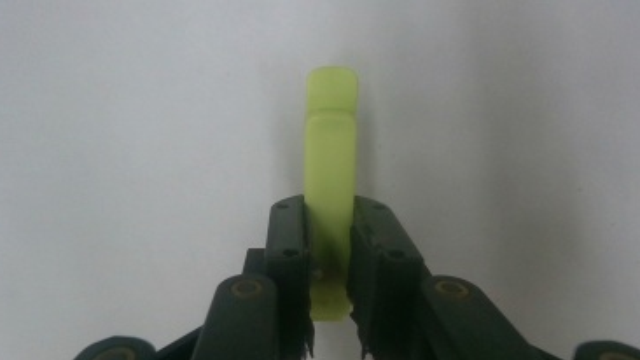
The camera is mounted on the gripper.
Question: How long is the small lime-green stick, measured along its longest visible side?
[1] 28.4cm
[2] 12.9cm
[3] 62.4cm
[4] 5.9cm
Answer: 4

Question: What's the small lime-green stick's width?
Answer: 1.1cm

